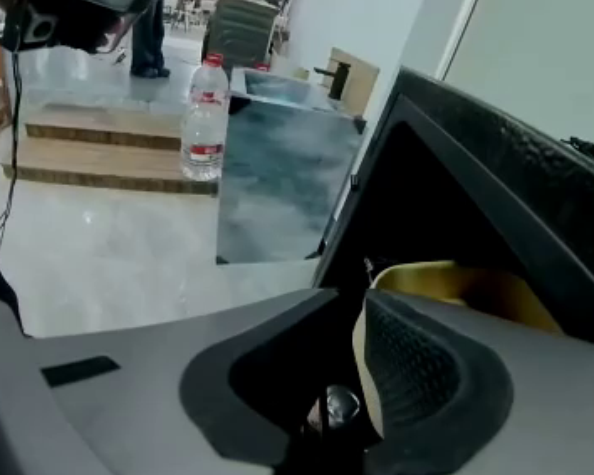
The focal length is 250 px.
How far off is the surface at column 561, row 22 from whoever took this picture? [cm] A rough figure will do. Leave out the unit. 30
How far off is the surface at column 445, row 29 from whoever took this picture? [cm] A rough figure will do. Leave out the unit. 61
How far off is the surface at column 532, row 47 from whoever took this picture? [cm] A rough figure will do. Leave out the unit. 41
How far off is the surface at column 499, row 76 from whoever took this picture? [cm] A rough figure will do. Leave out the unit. 54
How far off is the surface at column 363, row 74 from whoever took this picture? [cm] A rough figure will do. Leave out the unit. 86
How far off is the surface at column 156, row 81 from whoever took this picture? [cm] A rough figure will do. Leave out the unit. 194
